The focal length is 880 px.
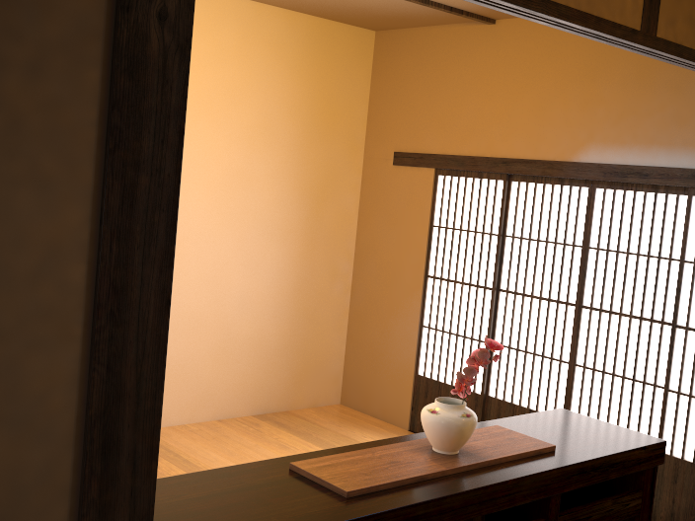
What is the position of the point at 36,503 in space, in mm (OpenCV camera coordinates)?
(-663, 518, 1866)

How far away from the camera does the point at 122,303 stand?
1919 millimetres

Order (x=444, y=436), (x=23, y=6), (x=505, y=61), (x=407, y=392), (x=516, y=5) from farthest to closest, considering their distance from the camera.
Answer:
(x=407, y=392)
(x=505, y=61)
(x=444, y=436)
(x=516, y=5)
(x=23, y=6)

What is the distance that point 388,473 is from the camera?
8.77 feet

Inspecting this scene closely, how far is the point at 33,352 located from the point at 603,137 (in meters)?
4.38

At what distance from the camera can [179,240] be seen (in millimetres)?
6067

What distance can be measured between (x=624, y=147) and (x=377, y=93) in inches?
89.6

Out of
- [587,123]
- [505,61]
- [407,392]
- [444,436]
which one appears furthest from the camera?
[407,392]

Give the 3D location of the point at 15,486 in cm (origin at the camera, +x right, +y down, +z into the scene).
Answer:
(-69, 47, 183)

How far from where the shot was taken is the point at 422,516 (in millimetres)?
2524

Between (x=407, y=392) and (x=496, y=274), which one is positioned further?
(x=407, y=392)

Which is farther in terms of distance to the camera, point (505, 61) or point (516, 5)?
point (505, 61)

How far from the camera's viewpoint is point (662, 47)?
324 cm

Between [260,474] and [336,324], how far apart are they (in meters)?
4.54

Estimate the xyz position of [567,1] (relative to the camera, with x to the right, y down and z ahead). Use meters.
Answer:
(0.71, -0.84, 2.84)

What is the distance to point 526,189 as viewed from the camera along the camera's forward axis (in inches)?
234

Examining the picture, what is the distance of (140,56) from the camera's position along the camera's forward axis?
1.87 m

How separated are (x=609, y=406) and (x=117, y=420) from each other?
4.16 meters

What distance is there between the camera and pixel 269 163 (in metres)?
6.48

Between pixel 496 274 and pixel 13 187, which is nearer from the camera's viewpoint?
pixel 13 187

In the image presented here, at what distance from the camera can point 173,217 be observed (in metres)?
1.97

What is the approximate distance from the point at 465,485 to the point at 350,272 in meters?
4.54

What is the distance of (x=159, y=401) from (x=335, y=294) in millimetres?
5092
